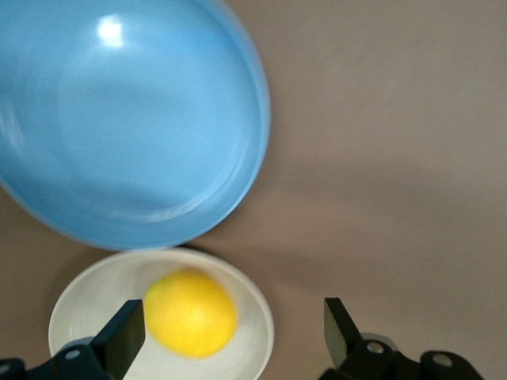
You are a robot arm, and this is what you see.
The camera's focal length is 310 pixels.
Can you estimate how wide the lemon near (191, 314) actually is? roughly 8 centimetres
